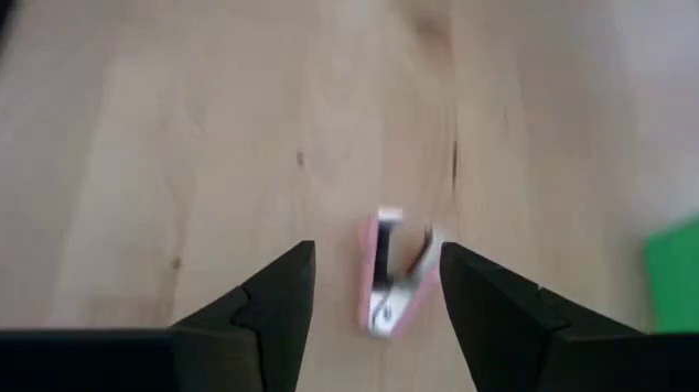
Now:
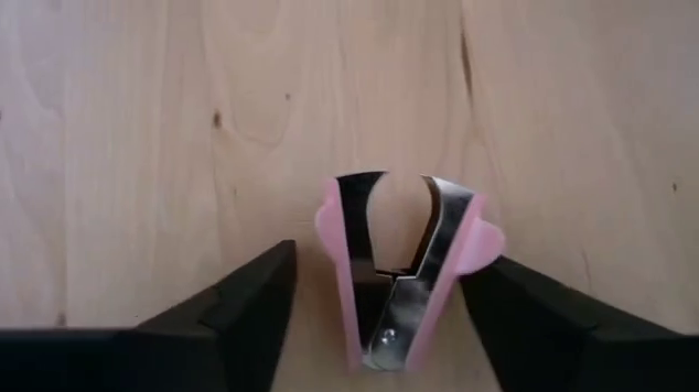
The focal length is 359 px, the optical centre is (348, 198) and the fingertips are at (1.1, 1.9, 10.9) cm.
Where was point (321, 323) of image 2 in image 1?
[345, 295]
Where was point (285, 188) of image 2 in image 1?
[336, 212]
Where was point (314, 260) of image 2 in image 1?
[349, 254]
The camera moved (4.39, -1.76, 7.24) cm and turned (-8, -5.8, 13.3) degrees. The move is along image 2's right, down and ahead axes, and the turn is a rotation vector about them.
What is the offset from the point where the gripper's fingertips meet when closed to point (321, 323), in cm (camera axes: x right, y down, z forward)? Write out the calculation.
In image 1: (345, 295)
Lens distortion: small
Corrected for the turn = (345, 295) rotated by (8, 5.8, -13.3) degrees = (397, 238)
Shift in y = 238 - 323 = -85 px
Pixels from centre = 238 - 198 = 40 px
Depth = (focal length * move down - pixels from centre * move ahead) / shift = (359 * (-1.76) - 40 * 7.24) / (-85) = (-631.84 - 289.6) / (-85) = -921.44 / (-85) = 10.8 cm
Right of the camera = (x - centre x) * depth / focal length = (321 - 348) * 10.8 / 359 = -0.8 cm
Down from the camera = (y - centre y) * depth / focal length = (323 - 198) * 10.8 / 359 = 3.8 cm
From the fingertips = (right, down, depth) - fingertips = (-0.8, 3.8, 10.8) - (1.1, 1.9, 10.9) = (-1.9, 1.9, -0.1) cm
Between the fingers? maybe
